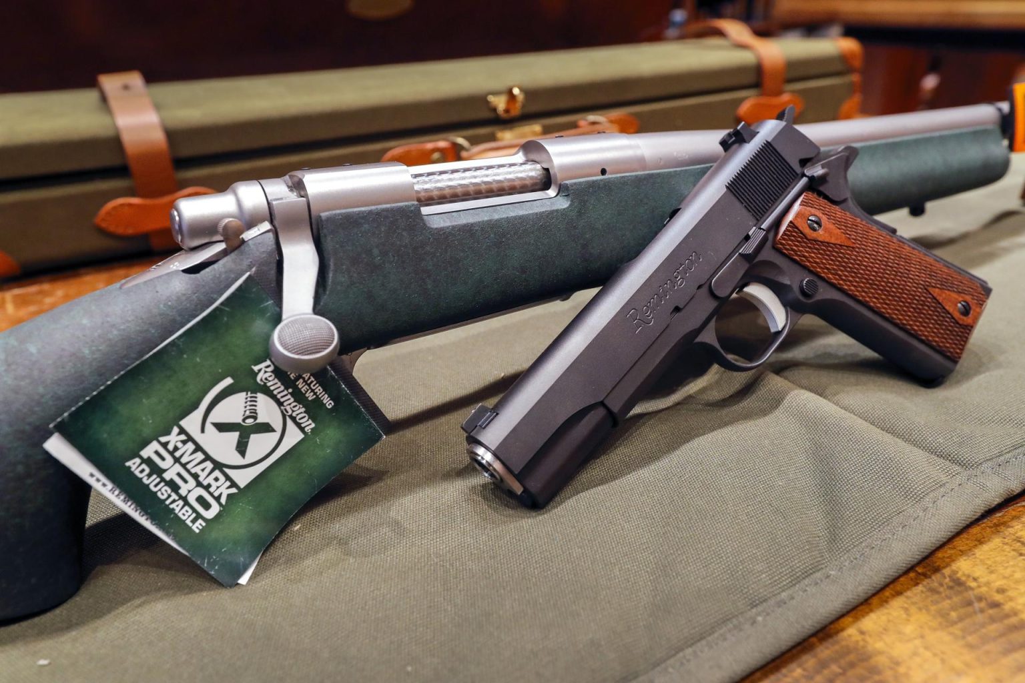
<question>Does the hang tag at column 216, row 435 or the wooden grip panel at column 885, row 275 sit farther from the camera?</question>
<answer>The wooden grip panel</answer>
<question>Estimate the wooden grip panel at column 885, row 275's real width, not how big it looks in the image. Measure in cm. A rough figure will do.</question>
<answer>Around 4 centimeters</answer>
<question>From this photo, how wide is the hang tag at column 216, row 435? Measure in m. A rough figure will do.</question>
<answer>Around 0.09 meters</answer>
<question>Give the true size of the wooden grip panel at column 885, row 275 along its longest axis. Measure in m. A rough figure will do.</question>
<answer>Around 0.10 meters</answer>
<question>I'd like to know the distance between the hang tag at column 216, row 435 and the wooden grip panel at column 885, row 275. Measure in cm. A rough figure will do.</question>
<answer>Around 30 centimeters</answer>
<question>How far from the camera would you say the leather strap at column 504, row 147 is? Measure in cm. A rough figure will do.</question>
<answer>Around 55 centimeters</answer>
